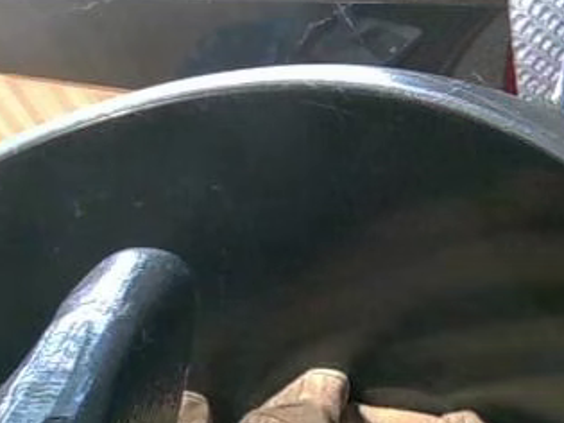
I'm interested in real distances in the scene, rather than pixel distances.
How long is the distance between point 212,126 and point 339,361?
0.357ft

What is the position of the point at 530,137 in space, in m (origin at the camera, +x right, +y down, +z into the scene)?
(0.051, -0.015, 0.145)

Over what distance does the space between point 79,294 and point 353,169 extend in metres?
0.129

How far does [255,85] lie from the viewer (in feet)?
0.671

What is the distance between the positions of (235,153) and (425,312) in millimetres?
79

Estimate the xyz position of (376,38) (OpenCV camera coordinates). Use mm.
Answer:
(53, -96, 403)

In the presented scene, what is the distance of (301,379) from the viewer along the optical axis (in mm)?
287

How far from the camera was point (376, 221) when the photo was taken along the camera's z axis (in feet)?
0.711

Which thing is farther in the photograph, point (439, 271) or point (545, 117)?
point (439, 271)

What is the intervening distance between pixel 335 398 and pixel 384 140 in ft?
0.415

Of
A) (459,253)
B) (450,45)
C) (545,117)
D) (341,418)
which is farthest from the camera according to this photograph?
(450,45)

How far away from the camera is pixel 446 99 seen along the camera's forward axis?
0.166 m

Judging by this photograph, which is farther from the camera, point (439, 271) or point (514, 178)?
point (439, 271)

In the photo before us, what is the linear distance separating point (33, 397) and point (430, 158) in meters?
0.133

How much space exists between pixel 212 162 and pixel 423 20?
193 millimetres

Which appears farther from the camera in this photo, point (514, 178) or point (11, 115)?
point (11, 115)

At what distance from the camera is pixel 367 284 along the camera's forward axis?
240 millimetres

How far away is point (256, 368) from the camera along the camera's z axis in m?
0.290

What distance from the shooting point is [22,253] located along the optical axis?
0.833 ft

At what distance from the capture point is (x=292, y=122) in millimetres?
206

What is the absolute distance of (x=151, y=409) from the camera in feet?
0.268

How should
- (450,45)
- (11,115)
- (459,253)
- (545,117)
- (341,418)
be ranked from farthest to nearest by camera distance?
(11,115)
(450,45)
(341,418)
(459,253)
(545,117)

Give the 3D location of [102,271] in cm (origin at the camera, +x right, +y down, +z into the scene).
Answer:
(-2.2, 0.8, 9.3)
